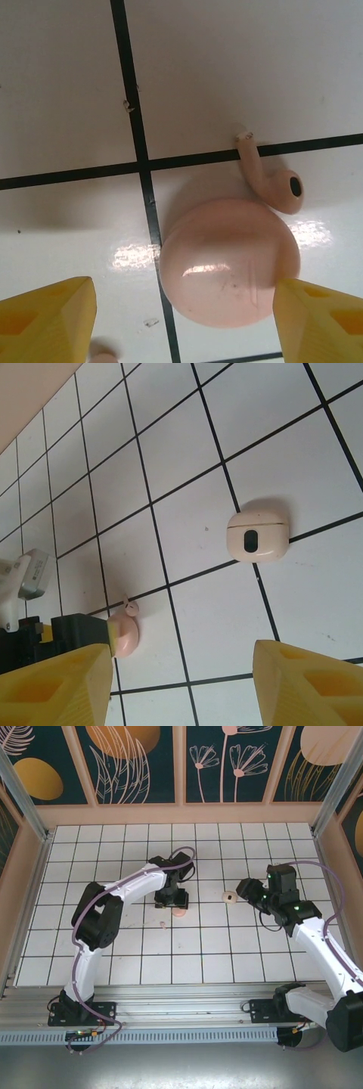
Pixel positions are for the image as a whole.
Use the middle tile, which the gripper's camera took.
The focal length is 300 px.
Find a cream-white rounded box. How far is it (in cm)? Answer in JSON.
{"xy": [256, 535], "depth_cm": 24.6}
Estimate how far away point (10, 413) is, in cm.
55.2
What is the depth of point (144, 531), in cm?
35.5
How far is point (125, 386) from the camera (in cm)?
41.3
